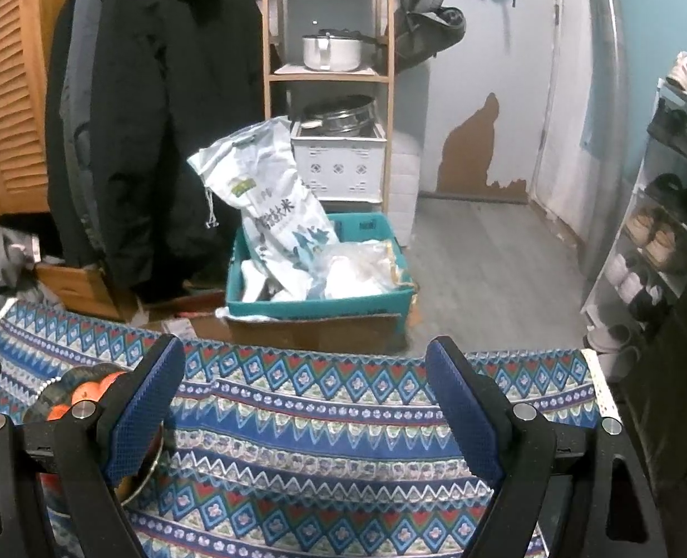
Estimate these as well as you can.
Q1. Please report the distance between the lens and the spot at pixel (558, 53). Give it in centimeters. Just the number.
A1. 117

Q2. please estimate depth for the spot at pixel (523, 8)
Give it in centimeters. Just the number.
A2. 106

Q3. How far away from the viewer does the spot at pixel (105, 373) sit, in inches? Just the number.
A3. 15

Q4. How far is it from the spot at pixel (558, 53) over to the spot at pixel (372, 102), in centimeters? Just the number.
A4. 123

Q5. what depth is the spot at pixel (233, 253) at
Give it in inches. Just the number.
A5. 27

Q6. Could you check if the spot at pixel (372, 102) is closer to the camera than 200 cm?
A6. yep

